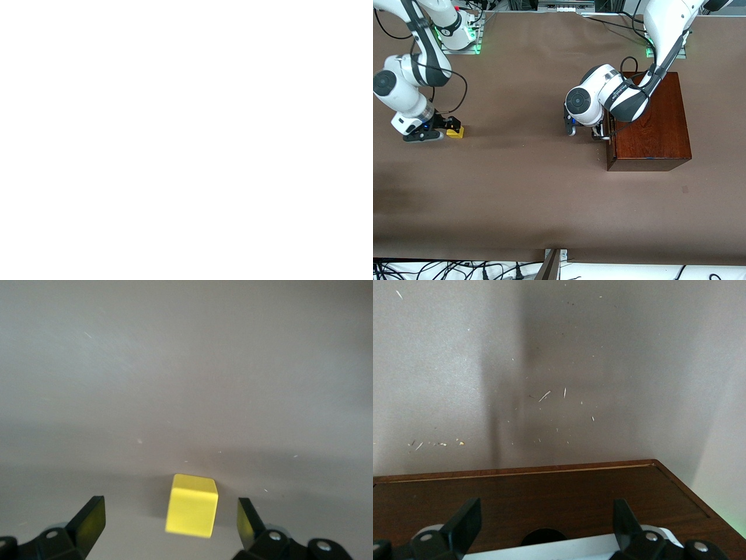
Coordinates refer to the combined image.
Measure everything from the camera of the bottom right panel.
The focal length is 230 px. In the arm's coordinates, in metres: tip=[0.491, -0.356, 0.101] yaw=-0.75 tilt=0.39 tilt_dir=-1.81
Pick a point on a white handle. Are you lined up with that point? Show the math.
White handle: at (571, 546)
Where the gripper would land: (533, 438)
Error right in the picture ≈ 0.011 m
Error up in the picture ≈ -0.006 m
Picture right, in the arm's axes = (cos(yaw), sin(yaw)) = (cos(-0.75), sin(-0.75)) = (0.732, -0.682)
Picture up, in the arm's axes = (-sin(yaw), cos(yaw)) = (0.682, 0.732)
Move = error right × picture right + error up × picture up = 0.011 × (0.732, -0.682) + (-0.006) × (0.682, 0.732) = (0.004, -0.012) m
Target = tip + move = (0.491, -0.356) + (0.004, -0.012) = (0.495, -0.368) m
Length of the move = √(0.004² + (-0.012)²) = 0.013 m
Lined up (within 0.02 m)? 0.013 < 0.02, so yes
